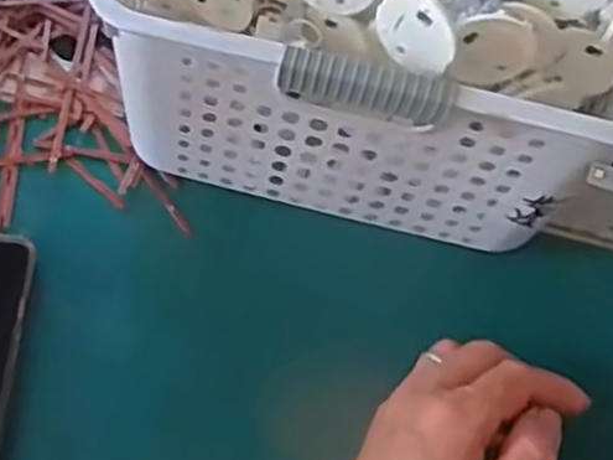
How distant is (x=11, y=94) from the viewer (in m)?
0.481

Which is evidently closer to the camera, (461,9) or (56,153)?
(461,9)

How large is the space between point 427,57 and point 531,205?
98 millimetres

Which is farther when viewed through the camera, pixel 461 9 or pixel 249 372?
pixel 249 372

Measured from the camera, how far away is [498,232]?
44.6 cm

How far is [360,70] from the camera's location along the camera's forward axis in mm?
396

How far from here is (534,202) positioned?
0.418 meters

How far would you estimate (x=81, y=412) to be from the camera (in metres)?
0.399

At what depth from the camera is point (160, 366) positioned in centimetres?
42.0

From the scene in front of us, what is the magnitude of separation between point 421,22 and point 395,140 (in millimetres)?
64

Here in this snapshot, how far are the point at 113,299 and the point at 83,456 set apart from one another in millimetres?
84

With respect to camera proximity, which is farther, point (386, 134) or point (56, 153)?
point (56, 153)

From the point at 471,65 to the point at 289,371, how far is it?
0.569ft

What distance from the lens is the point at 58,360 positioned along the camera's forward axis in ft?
1.344

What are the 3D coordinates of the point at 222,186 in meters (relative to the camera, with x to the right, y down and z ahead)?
(-0.046, -0.023, 0.457)

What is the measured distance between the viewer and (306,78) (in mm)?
393

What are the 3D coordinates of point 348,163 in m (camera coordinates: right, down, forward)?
(0.019, -0.032, 0.421)

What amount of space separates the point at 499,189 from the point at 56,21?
0.931 feet

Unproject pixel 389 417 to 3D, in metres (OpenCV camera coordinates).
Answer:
(0.034, 0.080, 0.370)

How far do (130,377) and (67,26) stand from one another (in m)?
0.231

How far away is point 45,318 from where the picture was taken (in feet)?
1.376
